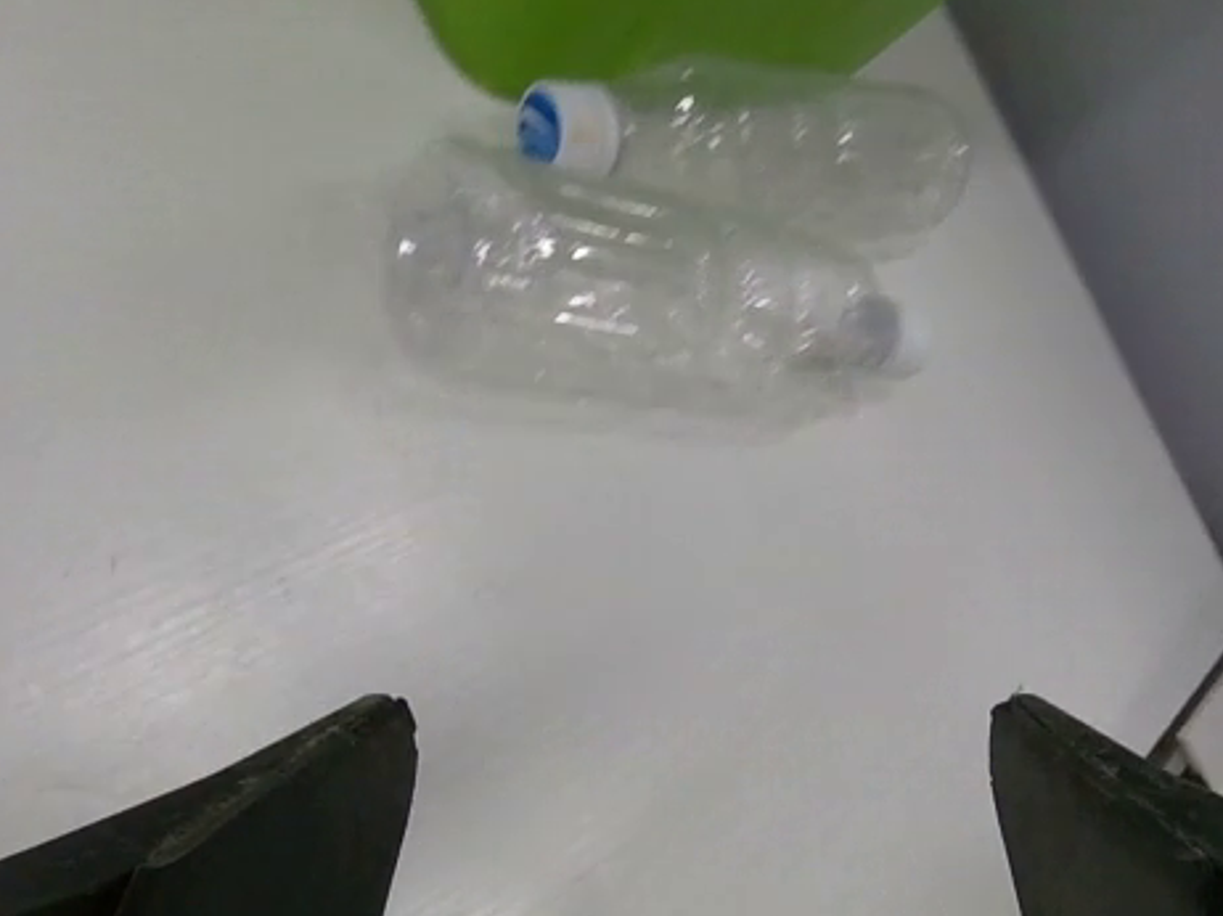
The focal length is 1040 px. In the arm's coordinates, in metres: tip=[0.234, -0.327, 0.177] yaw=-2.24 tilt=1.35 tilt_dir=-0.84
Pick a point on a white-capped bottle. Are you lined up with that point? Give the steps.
White-capped bottle: pixel (861, 162)
Spot straight below the gripper: (341, 860)
Offset right in the picture ~ 0.149 m
Offset up in the picture ~ 0.286 m
Picture right, in the arm's axes = (cos(yaw), sin(yaw)) = (cos(-2.24), sin(-2.24)) = (-0.620, -0.784)
Picture up, in the arm's axes = (-sin(yaw), cos(yaw)) = (0.784, -0.620)
Move = offset right * picture right + offset up * picture up = 0.149 * (-0.620, -0.784) + 0.286 * (0.784, -0.620) = (0.132, -0.294) m
Target = tip + move = (0.234, -0.327) + (0.132, -0.294) = (0.366, -0.621) m
Length of the move = sqrt(0.132**2 + (-0.294)**2) = 0.322 m
Lined up (within 0.02 m)? 0.322 >= 0.02, so no
